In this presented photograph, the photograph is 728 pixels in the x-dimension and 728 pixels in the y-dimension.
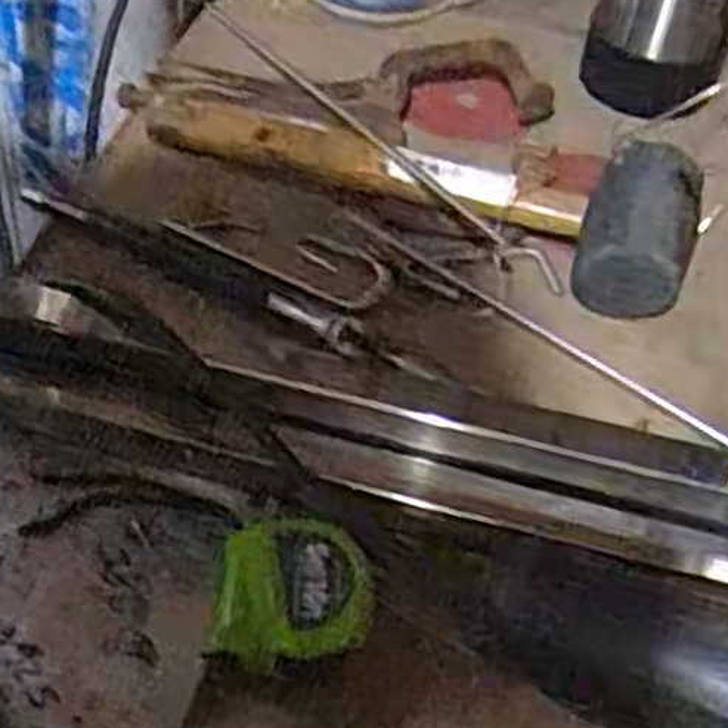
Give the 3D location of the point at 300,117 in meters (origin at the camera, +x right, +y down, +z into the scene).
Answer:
(-0.040, -0.154, 0.669)

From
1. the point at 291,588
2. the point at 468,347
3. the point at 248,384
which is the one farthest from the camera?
the point at 468,347

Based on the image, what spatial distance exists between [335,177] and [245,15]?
20.6 cm

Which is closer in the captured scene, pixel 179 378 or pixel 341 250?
pixel 179 378

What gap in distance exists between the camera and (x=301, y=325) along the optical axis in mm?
543

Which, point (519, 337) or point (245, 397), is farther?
point (519, 337)

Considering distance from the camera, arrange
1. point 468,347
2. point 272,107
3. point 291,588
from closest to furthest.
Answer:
point 291,588, point 468,347, point 272,107

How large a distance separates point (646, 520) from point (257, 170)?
1.013ft

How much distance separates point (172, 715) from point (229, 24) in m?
0.507

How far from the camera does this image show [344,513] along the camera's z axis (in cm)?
49.5

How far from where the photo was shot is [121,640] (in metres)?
0.468

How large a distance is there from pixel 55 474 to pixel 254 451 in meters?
0.097

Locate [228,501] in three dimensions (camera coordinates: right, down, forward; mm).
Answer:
(-64, 63, 507)

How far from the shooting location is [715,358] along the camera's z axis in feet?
2.022

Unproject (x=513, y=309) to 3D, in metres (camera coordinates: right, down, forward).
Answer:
(0.083, -0.032, 0.621)

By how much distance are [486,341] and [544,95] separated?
202 mm

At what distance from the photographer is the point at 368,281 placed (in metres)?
0.618

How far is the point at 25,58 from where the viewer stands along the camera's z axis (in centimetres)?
97.2

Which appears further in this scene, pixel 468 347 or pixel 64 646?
pixel 468 347

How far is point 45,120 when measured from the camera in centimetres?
103.1

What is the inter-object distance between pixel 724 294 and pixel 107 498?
1.216 ft

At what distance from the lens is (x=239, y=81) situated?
0.708 metres

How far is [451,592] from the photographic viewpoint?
470 mm
